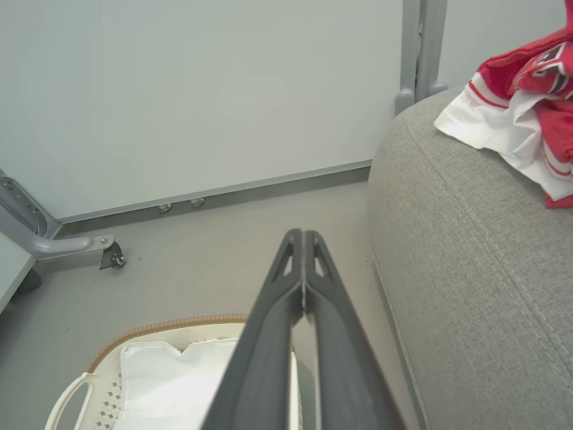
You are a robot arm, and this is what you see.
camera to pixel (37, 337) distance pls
0.670 m
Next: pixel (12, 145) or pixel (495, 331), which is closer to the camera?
pixel (495, 331)
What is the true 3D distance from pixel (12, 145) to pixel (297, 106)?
0.686 m
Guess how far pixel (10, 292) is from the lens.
0.674 m
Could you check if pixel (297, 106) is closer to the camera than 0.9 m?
yes
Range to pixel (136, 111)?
0.658 m
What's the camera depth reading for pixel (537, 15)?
0.532 m
